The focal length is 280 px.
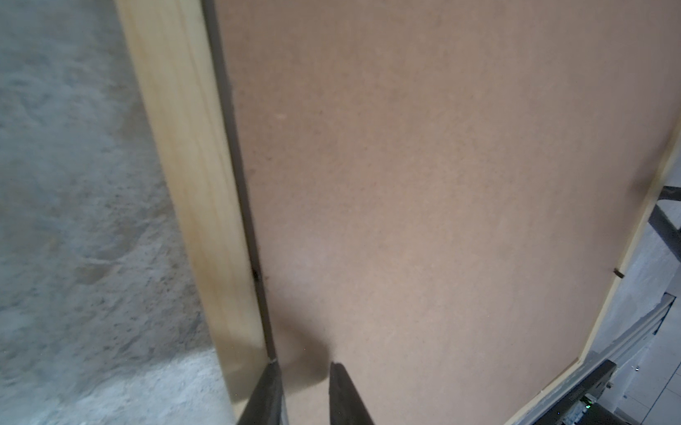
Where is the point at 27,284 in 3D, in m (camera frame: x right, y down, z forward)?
(-0.078, 0.017, 0.060)

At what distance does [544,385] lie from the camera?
31.3 centimetres

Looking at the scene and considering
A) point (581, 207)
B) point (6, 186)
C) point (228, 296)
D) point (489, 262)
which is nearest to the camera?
point (6, 186)

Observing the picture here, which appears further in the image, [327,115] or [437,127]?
[437,127]

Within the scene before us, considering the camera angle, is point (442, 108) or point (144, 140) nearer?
point (144, 140)

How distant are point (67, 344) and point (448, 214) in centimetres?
13.3

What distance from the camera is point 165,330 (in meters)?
0.082

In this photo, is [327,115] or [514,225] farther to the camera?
[514,225]

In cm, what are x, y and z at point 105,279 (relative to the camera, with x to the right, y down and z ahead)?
(-6.5, 1.7, 6.9)

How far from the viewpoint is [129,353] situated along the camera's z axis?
0.256 ft

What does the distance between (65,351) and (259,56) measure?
0.092 meters

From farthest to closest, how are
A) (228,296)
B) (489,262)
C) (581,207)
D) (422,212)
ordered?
(581,207), (489,262), (422,212), (228,296)

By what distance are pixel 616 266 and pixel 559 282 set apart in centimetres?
12.2

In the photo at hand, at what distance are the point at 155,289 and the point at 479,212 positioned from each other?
0.425 ft

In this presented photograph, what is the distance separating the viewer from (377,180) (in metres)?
0.092

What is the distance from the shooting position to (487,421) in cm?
24.3

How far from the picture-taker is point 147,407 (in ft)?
0.284

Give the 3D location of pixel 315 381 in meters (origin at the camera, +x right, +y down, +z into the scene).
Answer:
(-0.011, 0.066, 0.114)

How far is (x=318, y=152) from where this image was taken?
0.078m

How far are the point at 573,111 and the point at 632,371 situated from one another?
563 mm

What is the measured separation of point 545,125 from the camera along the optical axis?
0.136 m

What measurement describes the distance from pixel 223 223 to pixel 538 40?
0.422 feet

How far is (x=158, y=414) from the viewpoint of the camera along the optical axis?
9.0cm
